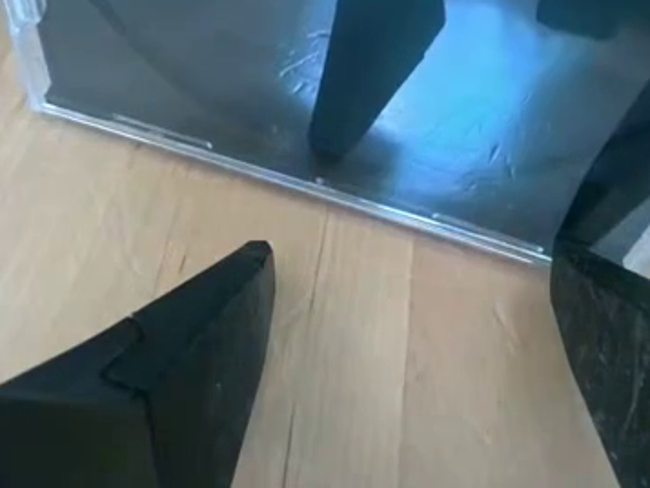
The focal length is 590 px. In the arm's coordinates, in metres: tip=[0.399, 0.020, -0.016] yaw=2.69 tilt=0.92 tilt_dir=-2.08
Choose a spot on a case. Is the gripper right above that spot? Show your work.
Case: at (379, 64)
Spot straight below the gripper: (415, 290)
Error right in the image ≈ -0.010 m
Error up in the image ≈ 0.022 m
Image right, in the arm's axes = (cos(yaw), sin(yaw)) = (cos(2.69), sin(2.69)) = (-0.900, 0.436)
Image up, in the arm's axes = (-sin(yaw), cos(yaw)) = (-0.436, -0.900)
Move = error right × image right + error up × image up = -0.010 × (-0.900, 0.436) + 0.022 × (-0.436, -0.900) = (-0.001, -0.024) m
Target = tip + move = (0.399, 0.020) + (-0.001, -0.024) = (0.398, -0.004) m
Distance to move = √((-0.001)² + (-0.024)²) = 0.024 m
Lined up (within 0.02 m)? 0.024 ≥ 0.02, so no
